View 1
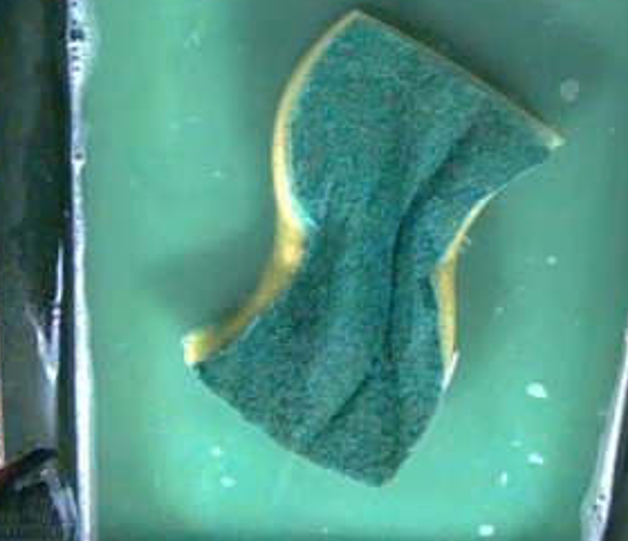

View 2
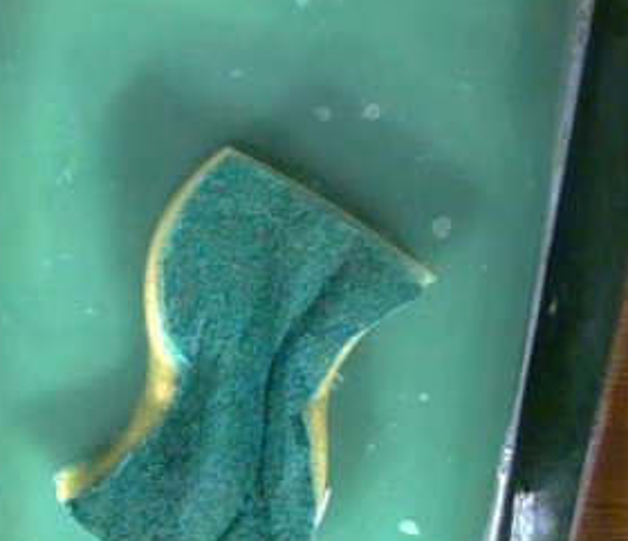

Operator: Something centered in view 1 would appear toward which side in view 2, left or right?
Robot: left
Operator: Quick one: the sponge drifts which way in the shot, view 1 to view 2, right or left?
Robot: left
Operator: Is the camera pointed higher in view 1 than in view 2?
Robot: no
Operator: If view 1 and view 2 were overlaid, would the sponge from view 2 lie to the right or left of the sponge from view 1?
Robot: left
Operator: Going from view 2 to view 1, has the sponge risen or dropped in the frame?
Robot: risen
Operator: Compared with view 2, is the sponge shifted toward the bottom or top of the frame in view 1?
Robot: top
